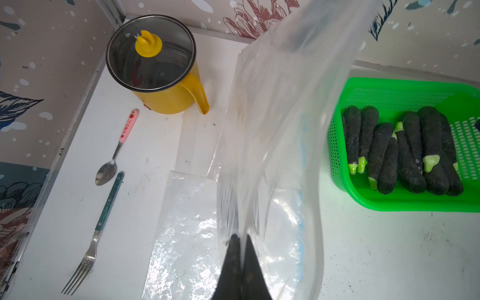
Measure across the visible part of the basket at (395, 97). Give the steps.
Real size ≈ 27.6 cm
Edge pixels: (403, 210), (405, 80)
Size in pixels = sqrt((405 - 403)^2 + (210 - 80)^2) = 130 px
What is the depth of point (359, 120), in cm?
41.9
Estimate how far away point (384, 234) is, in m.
0.390
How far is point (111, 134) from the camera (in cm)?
40.9
